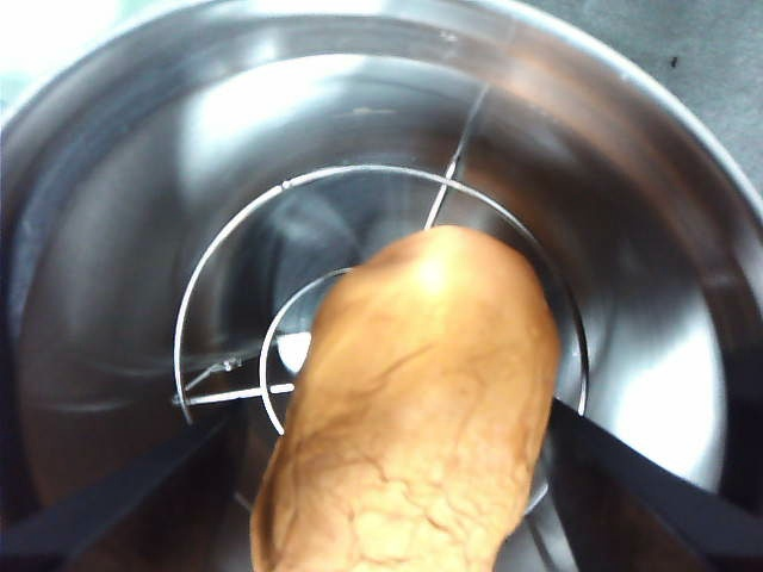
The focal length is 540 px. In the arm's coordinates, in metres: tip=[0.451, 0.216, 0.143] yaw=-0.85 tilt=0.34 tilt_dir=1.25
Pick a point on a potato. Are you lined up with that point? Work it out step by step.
Potato: pixel (403, 459)
Where the gripper would land: (395, 413)
Offset right in the image ≈ 0.007 m
Offset up in the image ≈ 0.003 m
Image right, in the arm's axes = (cos(yaw), sin(yaw)) = (cos(-0.85), sin(-0.85)) = (0.660, -0.751)
Image up, in the arm's axes = (-sin(yaw), cos(yaw)) = (0.751, 0.660)
Move = offset right × image right + offset up × image up = 0.007 × (0.660, -0.751) + 0.003 × (0.751, 0.660) = (0.007, -0.003) m
Target = tip + move = (0.451, 0.216) + (0.007, -0.003) = (0.458, 0.213) m
Length of the move = √(0.007² + (-0.003)²) = 0.008 m
Lined up (within 0.02 m)? 0.008 < 0.02, so yes
